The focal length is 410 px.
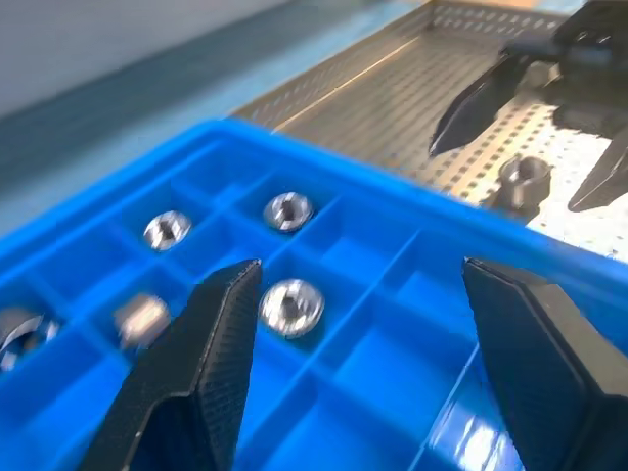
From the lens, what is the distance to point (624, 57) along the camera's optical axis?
0.175m

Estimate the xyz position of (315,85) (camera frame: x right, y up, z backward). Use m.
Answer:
(0.002, 0.168, -0.446)

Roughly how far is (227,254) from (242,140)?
0.081m

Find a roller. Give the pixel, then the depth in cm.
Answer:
[290, 305], 21.4 cm

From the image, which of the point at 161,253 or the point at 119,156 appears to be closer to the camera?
the point at 161,253

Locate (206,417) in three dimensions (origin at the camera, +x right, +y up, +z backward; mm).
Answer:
(-17, -29, -62)

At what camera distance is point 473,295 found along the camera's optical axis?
0.316ft

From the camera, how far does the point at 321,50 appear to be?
54.4 cm

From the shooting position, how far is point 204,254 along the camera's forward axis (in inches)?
9.93

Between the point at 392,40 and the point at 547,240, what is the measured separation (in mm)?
434

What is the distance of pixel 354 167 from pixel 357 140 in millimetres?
150

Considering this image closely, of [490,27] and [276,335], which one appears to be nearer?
[276,335]

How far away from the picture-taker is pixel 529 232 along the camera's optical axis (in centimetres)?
19.6

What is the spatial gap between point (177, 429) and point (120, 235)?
21.9 centimetres

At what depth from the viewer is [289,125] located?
0.419 meters

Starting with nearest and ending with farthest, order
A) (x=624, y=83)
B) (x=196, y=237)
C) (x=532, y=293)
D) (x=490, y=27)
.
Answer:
1. (x=532, y=293)
2. (x=624, y=83)
3. (x=196, y=237)
4. (x=490, y=27)

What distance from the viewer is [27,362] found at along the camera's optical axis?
0.191 meters

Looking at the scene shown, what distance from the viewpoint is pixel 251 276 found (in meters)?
0.093
